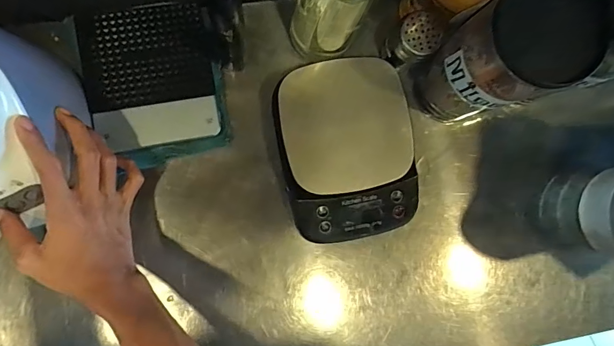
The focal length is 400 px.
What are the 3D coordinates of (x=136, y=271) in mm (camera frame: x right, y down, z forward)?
(-163, 94, 384)

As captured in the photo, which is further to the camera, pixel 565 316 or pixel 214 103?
pixel 565 316

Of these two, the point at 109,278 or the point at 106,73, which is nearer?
the point at 109,278

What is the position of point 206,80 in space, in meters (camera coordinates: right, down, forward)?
(-0.109, -0.100, 0.436)

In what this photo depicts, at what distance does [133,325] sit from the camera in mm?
337

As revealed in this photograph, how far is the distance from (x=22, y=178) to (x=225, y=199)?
0.632ft

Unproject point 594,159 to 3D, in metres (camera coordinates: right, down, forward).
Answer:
(0.349, -0.016, 0.489)

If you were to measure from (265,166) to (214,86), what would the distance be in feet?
0.345

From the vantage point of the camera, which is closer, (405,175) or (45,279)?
(45,279)

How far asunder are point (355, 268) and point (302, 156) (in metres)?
0.146

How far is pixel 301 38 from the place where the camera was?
44.9cm

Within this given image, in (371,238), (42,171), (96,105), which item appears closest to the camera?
(42,171)

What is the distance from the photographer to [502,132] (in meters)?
0.530

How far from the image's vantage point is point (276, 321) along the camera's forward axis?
458mm

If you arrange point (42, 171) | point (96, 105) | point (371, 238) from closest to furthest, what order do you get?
point (42, 171) → point (96, 105) → point (371, 238)

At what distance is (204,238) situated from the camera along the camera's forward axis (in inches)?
18.11

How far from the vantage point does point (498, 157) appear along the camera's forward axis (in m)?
0.520

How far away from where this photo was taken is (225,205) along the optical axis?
46.3 cm

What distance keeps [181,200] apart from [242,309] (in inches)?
5.59

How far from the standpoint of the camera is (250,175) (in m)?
0.463

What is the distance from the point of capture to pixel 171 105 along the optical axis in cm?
43.2

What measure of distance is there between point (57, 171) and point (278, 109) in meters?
0.218

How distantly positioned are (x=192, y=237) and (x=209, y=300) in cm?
7.4
